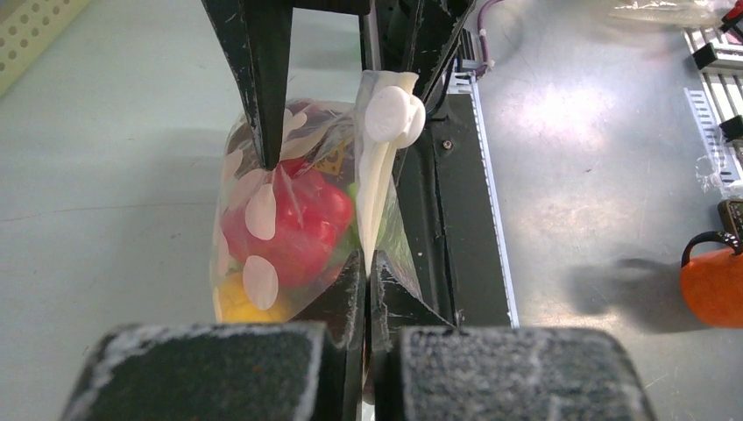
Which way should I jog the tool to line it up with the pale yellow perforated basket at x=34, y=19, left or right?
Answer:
Left
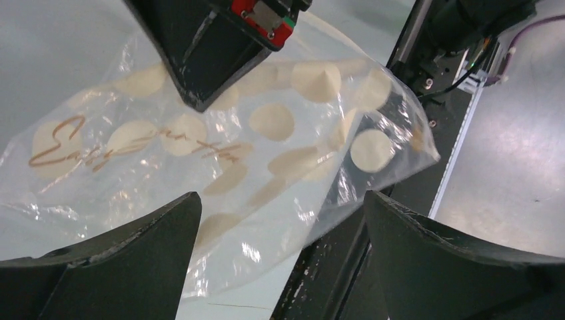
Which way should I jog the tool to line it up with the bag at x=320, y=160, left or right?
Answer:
Right
